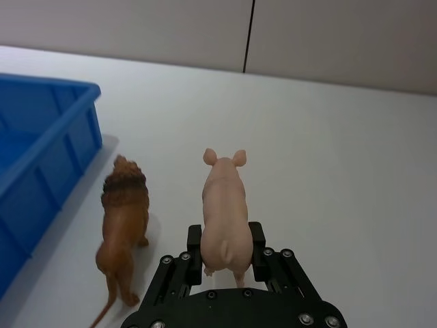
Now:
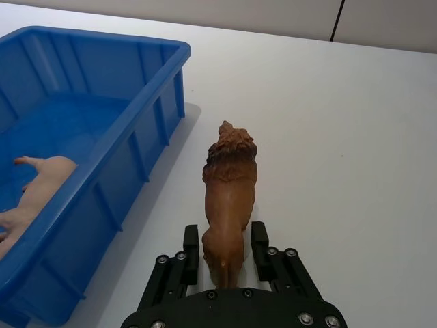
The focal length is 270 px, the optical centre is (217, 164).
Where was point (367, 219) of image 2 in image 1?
hidden
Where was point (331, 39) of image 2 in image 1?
[243, 71]
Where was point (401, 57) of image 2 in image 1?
[296, 85]
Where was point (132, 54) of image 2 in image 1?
[45, 93]
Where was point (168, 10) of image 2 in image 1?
[92, 44]
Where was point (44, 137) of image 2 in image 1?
out of view
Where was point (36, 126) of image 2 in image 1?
out of view
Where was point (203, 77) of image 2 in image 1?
[123, 109]
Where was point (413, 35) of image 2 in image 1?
[304, 68]
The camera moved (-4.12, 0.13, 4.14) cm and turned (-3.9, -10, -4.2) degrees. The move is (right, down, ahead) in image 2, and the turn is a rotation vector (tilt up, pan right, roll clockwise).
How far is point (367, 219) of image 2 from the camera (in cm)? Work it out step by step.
Match in image 1: hidden, so can't triangulate
Estimated depth ≈ 20.3 cm
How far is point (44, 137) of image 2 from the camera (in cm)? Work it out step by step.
Match in image 1: out of view, so can't triangulate
Estimated depth ≈ 25.6 cm
